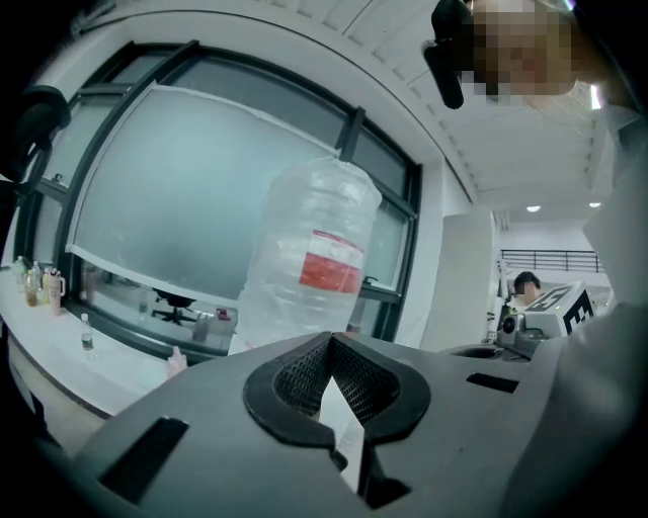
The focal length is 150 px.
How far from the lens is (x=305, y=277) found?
0.840ft

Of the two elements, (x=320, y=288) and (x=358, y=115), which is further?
(x=358, y=115)

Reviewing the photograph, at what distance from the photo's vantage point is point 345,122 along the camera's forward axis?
109.2 centimetres

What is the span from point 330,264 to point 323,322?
0.113 meters

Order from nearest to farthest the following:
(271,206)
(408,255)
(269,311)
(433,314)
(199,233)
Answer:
1. (269,311)
2. (271,206)
3. (199,233)
4. (433,314)
5. (408,255)

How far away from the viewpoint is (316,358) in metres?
0.081

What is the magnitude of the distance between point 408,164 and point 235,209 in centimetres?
175.0

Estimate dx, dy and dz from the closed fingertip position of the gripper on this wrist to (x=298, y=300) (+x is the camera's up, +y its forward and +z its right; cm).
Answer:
(-2.1, 14.2, -5.8)

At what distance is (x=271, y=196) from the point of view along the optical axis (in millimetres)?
305

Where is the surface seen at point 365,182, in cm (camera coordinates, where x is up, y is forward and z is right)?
(16.1, 30.5, 8.0)

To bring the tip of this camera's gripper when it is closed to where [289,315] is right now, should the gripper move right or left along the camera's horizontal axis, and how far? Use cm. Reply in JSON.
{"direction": "left", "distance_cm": 7.4}

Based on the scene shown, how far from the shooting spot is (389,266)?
1.278 metres

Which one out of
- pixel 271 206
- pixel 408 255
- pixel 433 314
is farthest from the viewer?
pixel 408 255

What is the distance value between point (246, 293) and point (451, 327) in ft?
4.087

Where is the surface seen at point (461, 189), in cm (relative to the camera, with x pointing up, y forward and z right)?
(86.2, 149.0, 169.9)

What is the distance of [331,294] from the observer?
0.914 feet

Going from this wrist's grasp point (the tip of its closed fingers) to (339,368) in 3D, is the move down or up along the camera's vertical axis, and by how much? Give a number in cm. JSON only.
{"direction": "down", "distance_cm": 2.0}

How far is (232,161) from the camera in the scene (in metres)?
0.721

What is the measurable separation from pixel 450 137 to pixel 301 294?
2257 mm

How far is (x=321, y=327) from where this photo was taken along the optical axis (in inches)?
11.00

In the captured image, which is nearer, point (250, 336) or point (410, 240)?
point (250, 336)

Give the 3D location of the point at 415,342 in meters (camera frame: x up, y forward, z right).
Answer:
(-0.680, 1.027, 0.698)

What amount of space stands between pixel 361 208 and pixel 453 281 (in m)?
1.095

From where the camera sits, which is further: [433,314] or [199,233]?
[433,314]

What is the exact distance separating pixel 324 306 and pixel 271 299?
0.095 meters

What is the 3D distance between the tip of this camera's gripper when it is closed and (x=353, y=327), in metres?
1.409

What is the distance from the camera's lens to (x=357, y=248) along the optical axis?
1.015 ft
